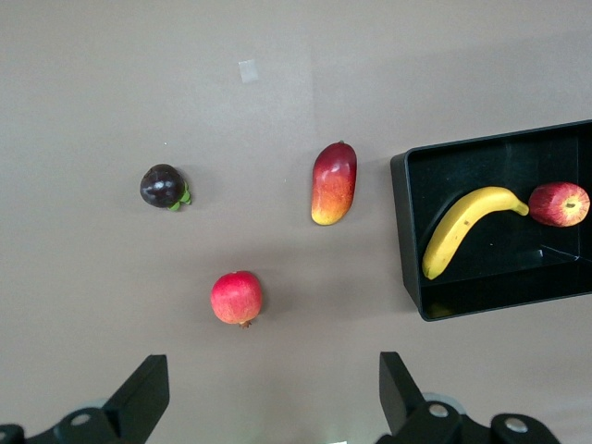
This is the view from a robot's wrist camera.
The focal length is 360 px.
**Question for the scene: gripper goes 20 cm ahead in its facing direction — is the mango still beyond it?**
Yep

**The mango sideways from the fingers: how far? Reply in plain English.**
From here, 5.9 cm right.

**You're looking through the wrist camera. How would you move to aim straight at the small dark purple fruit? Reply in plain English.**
Slide 17.8 cm left and 8.8 cm up.

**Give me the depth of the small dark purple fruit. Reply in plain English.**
Around 49.8 cm.

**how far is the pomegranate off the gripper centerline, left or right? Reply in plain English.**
Probably 8.1 cm left.

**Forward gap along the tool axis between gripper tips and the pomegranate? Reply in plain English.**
Around 35.3 cm to go.

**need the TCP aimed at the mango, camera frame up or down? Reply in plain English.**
That's a move up.

